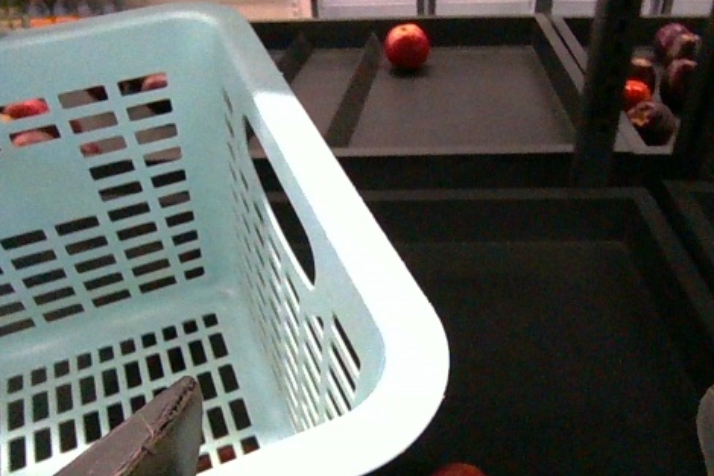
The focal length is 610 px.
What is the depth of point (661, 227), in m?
0.74
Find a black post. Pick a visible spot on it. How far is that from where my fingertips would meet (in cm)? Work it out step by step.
Where the fingertips would meet: pixel (447, 403), depth ≈ 10.0 cm
Black post: pixel (600, 111), depth ≈ 76.2 cm
Ahead = object depth - fingertip depth = 76.2 - 10.0 = 66.2 cm
Right of the fingertips ≈ 24.6 cm
Down from the fingertips ≈ -21.9 cm
Total distance = sqrt(ahead^2 + right^2 + down^2) = sqrt(66.2^2 + 24.6^2 + (-21.9)^2) = 73.9 cm
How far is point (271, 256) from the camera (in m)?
0.29
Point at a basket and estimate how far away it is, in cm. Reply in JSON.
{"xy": [114, 259], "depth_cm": 38.8}
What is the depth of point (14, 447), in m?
0.36
